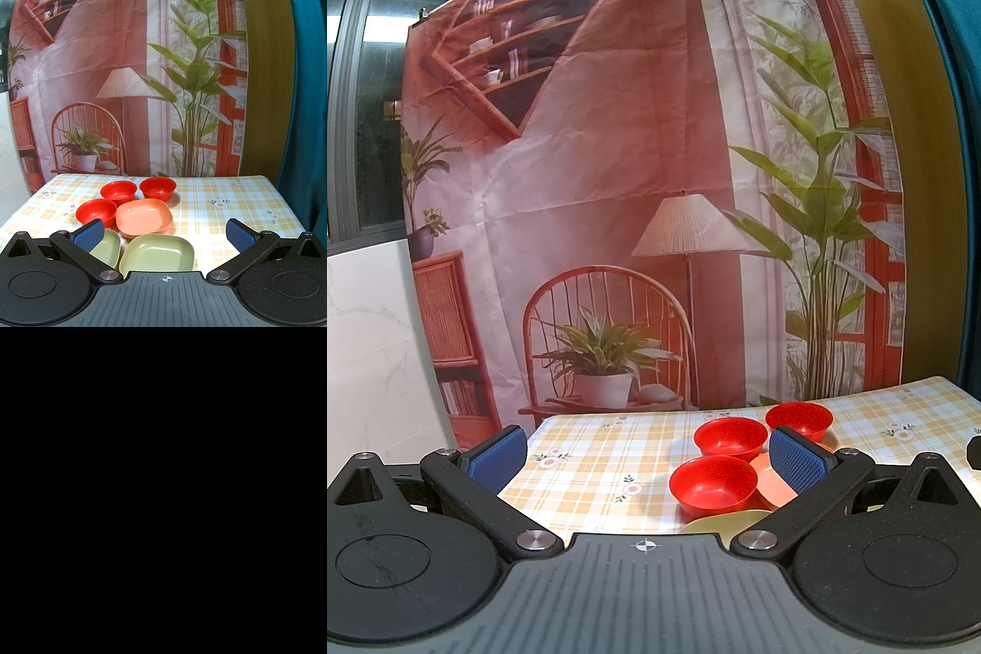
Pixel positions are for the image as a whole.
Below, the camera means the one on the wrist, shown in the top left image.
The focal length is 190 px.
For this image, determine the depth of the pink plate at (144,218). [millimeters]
523mm
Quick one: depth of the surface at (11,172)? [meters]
0.990m
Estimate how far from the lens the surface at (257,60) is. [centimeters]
61.1cm
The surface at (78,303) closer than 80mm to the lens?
yes
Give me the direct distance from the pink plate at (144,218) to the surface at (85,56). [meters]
0.711m
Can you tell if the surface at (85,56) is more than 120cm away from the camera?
no
